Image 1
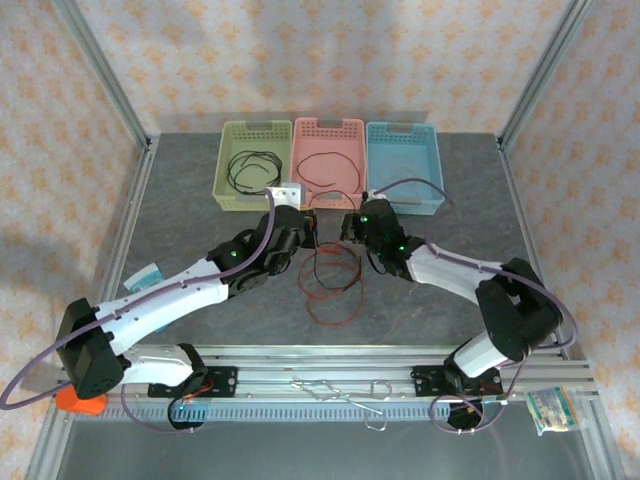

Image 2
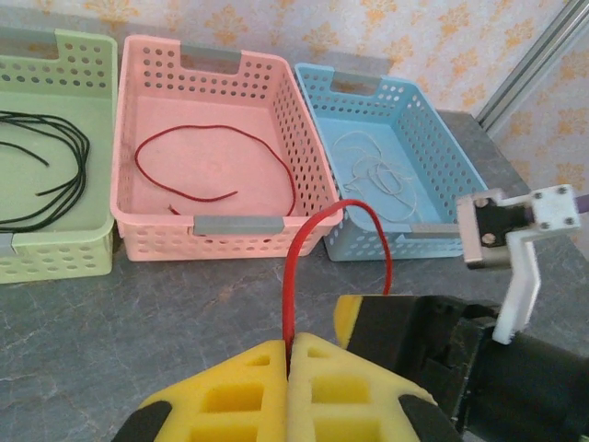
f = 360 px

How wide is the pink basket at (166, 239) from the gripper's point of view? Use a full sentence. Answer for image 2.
The estimated width of the pink basket at (166, 239) is 0.213 m.

